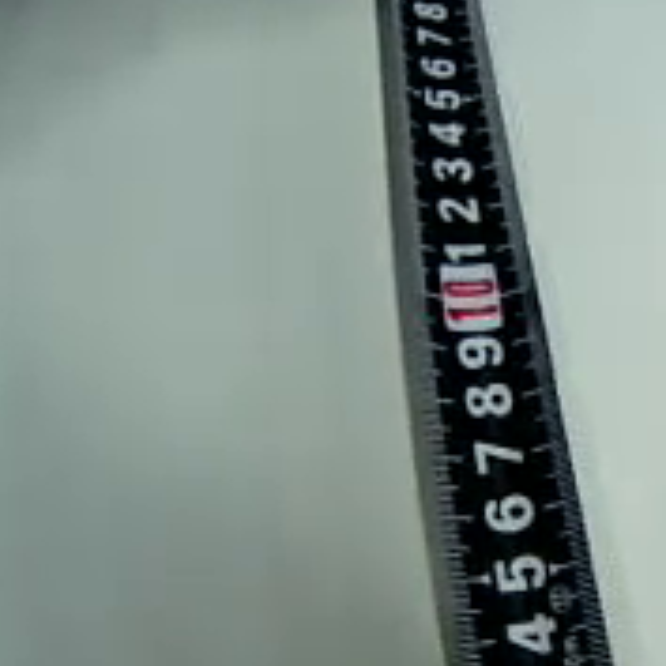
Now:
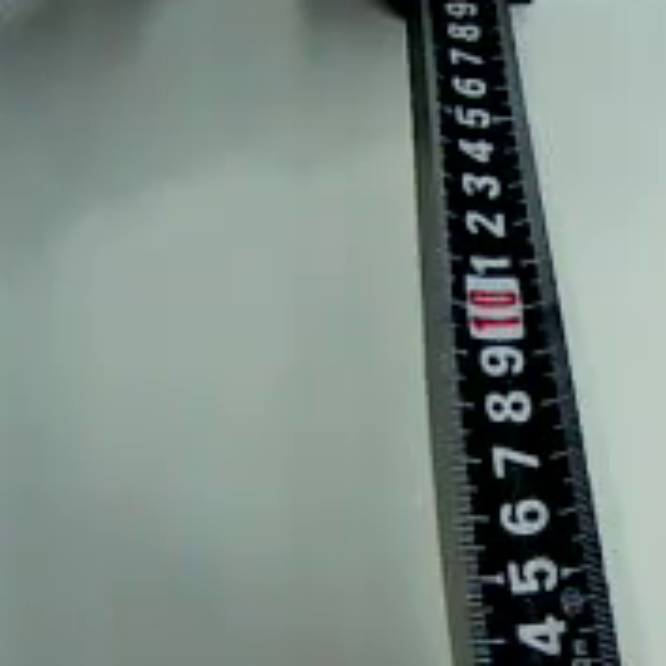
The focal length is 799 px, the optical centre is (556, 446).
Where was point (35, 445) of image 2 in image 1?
[29, 307]
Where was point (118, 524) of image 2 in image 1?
[105, 365]
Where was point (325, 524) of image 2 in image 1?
[297, 343]
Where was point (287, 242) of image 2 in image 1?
[263, 110]
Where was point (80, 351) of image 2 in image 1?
[72, 221]
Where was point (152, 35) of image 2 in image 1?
out of view
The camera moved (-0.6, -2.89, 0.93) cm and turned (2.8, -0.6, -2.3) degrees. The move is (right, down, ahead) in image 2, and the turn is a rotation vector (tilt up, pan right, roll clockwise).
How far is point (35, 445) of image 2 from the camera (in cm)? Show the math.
Match in image 1: (29, 307)
Lens distortion: too large to triangulate
Depth by eye ≈ 14.5 cm
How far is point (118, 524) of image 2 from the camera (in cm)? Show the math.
Match in image 1: (105, 365)
Lens distortion: too large to triangulate
Depth by eye ≈ 14.0 cm
